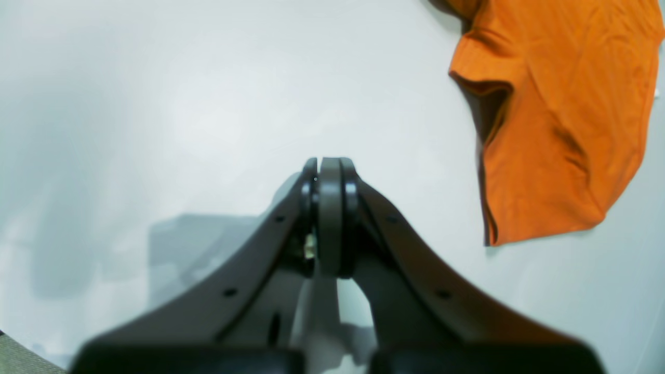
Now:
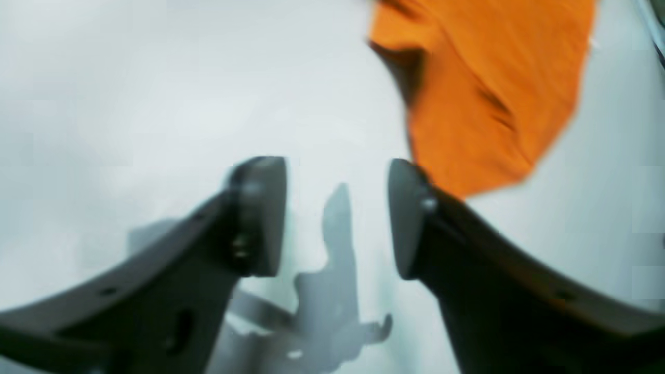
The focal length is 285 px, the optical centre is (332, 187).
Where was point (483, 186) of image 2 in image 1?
[550, 228]
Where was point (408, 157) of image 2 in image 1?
[477, 189]
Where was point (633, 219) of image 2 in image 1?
out of view
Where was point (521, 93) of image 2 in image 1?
[598, 136]
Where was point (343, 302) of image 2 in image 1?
hidden
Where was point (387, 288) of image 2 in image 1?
hidden
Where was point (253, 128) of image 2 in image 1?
[340, 146]
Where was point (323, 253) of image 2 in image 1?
hidden
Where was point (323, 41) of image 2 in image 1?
[412, 69]
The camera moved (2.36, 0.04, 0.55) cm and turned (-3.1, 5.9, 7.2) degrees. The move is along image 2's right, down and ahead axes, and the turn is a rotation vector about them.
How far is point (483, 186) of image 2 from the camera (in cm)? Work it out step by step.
In image 1: (550, 228)
Lens distortion: small
With the camera's turn undone = (550, 228) rotated by (3.1, -5.9, -7.2) degrees = (508, 186)
Parallax in x = 508 - 483 = 25 px
Pixels from centre = 508 - 332 = 176 px
Depth = (focal length * move right - pixels from centre * move ahead) / parallax = (285 * 2.36 - 176 * 0.55) / 25 = (672.6 - 96.8) / 25 = 575.8 / 25 = 23.0 cm
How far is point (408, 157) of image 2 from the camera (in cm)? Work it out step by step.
In image 1: (477, 189)
Lens distortion: small
With the camera's turn undone = (477, 189) rotated by (3.1, -5.9, -7.2) degrees = (440, 158)
Parallax in x = 440 - 408 = 32 px
Pixels from centre = 440 - 332 = 108 px
Depth = (focal length * move right - pixels from centre * move ahead) / parallax = (285 * 2.36 - 108 * 0.55) / 32 = (672.6 - 59.4) / 32 = 613.2 / 32 = 19.2 cm
